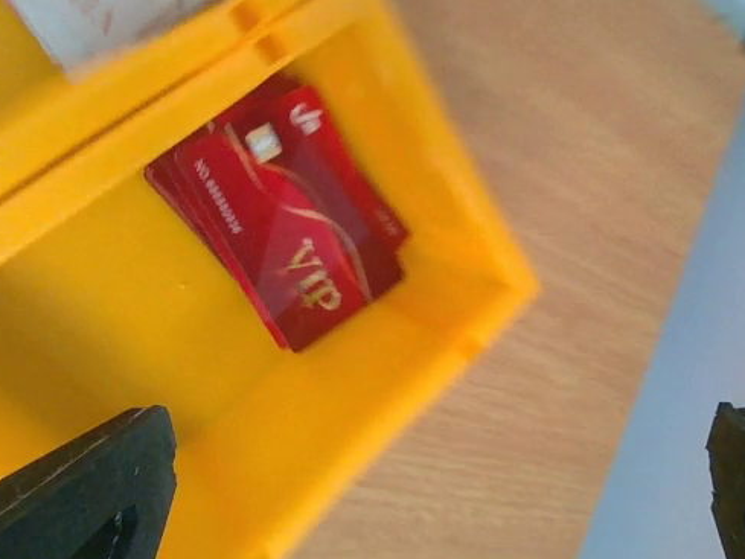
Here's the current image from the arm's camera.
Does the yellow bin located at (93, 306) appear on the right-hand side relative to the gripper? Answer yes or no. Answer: No
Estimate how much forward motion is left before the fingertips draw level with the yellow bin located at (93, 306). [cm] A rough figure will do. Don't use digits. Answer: Ten centimetres
